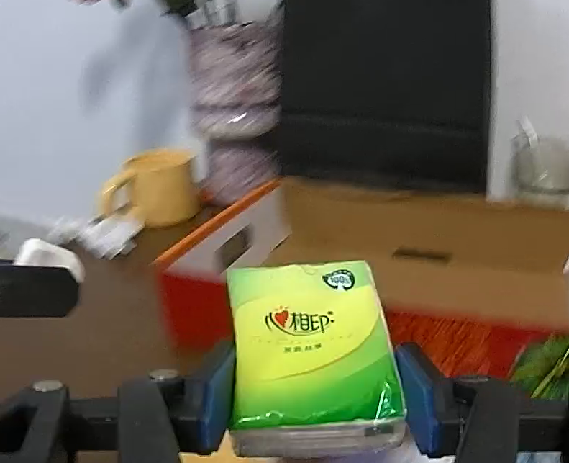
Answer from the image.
(1) Quick one: the spot at pixel (x=135, y=311) nearer the lens than the spot at pixel (x=495, y=134)?
Solution: yes
(2) Quick one: the spot at pixel (x=370, y=194) nearer the lens than the spot at pixel (x=90, y=194)?
Solution: yes
(3) Quick one: the spot at pixel (x=318, y=374) nearer the lens than the spot at pixel (x=139, y=315)?
Solution: yes
